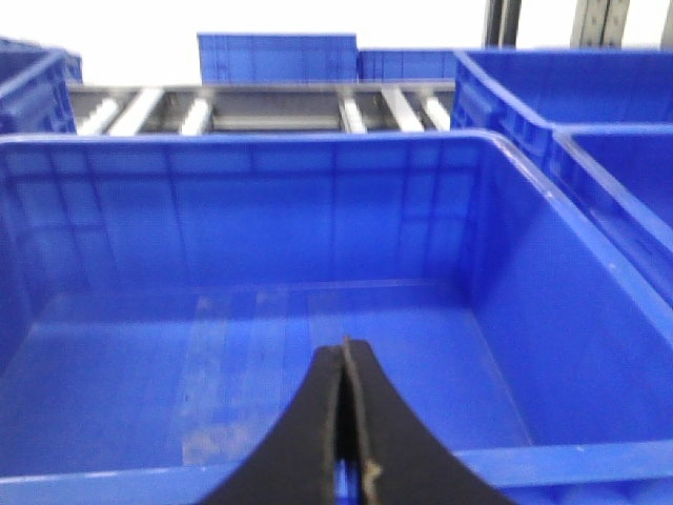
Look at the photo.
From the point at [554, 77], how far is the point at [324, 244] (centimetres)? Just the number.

41.2

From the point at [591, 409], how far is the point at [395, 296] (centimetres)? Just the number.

21.1

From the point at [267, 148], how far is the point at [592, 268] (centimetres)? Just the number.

24.7

